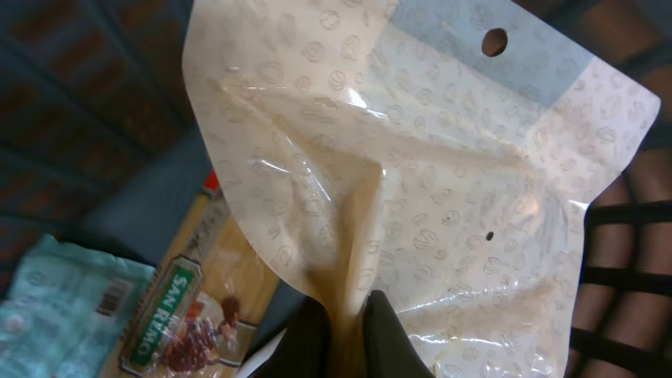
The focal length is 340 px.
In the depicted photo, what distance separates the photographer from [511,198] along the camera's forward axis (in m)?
0.180

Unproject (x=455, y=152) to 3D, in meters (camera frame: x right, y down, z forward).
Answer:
(0.059, -0.019, 0.170)

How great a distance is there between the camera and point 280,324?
0.933 ft

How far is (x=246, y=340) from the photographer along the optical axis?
0.252 metres

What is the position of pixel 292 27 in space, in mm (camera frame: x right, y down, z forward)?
(-18, -65, 135)

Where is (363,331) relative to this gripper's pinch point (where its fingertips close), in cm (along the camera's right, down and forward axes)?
(0.6, -0.5, -2.6)

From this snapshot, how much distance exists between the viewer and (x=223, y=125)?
0.133 meters

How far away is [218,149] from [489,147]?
134mm

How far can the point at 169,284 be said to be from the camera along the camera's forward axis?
0.245m

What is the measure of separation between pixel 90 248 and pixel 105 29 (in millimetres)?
179

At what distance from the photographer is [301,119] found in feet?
0.466

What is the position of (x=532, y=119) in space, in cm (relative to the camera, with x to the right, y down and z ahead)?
(10.6, -3.8, 18.3)

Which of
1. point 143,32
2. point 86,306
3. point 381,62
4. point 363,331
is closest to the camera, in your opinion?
point 363,331

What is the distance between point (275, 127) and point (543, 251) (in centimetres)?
15.9

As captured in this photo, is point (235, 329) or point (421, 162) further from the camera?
point (235, 329)

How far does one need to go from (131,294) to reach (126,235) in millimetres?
47

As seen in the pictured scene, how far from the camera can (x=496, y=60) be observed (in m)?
0.171

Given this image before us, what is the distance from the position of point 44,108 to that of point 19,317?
0.159 meters

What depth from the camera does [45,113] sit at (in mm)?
164

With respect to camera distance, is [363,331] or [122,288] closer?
[363,331]

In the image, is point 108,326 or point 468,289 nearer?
point 468,289

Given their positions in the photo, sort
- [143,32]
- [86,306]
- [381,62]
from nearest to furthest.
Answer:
[381,62], [143,32], [86,306]

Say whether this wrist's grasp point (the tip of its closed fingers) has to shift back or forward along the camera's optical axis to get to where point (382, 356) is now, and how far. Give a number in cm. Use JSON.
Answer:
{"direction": "back", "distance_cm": 3.6}

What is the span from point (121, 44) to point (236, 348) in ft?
0.679

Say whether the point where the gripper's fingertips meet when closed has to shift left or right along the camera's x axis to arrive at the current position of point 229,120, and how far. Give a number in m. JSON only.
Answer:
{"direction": "left", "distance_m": 0.041}

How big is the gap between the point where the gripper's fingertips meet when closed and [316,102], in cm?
8.7

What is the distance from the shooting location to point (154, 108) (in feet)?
0.750
